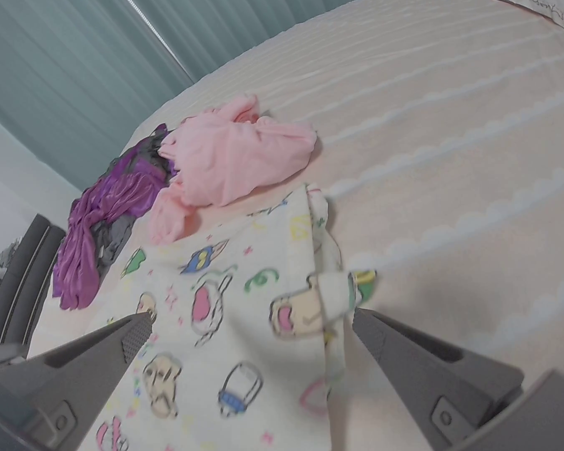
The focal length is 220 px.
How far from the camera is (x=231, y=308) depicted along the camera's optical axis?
0.457ft

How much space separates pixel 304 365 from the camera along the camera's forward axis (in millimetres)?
108

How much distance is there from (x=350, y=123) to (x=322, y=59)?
280mm

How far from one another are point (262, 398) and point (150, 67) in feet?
5.277

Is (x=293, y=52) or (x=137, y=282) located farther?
(x=293, y=52)

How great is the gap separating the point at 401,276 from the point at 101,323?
0.313 metres

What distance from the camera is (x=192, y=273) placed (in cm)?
17.9

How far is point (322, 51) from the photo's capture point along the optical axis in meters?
0.429

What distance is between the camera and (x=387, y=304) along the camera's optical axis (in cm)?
13.8

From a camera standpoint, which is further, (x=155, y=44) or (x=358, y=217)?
(x=155, y=44)

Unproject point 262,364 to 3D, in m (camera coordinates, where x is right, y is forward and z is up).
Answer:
(-0.009, 0.113, -0.079)

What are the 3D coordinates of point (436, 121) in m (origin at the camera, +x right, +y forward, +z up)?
(0.168, 0.192, 0.104)

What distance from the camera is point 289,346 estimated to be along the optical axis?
0.115m

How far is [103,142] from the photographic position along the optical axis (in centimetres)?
130.0

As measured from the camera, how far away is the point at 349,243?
0.172 meters

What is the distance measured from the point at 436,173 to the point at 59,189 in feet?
8.575

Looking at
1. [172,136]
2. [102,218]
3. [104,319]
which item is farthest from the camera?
[102,218]

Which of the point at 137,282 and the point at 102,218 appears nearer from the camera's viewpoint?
the point at 137,282

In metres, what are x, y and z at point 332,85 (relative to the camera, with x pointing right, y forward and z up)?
(0.091, 0.316, 0.229)

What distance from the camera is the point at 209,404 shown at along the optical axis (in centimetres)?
10.6

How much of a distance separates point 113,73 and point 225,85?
1.086 metres

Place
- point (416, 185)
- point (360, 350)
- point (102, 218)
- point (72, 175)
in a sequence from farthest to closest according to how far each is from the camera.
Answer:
point (72, 175) > point (102, 218) > point (416, 185) > point (360, 350)

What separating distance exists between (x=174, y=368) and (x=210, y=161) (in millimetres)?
207
